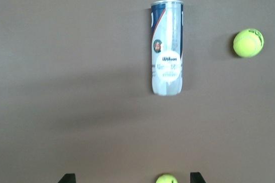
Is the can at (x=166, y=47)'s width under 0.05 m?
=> no
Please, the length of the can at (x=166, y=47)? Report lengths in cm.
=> roughly 21.1 cm
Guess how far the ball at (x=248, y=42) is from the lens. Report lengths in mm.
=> roughly 452 mm
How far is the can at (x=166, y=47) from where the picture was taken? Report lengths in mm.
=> roughly 440 mm
